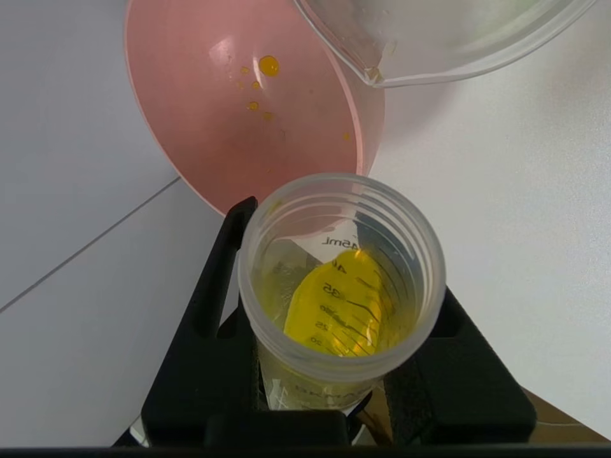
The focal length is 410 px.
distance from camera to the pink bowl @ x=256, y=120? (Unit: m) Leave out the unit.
0.274
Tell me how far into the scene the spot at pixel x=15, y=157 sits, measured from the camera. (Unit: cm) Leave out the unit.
25.5
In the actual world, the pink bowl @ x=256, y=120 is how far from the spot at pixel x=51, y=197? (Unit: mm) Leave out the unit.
167
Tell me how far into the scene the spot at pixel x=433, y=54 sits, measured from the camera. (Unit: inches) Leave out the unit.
4.4
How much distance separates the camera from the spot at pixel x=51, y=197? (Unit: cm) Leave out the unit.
29.5
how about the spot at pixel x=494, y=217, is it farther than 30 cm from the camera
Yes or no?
No
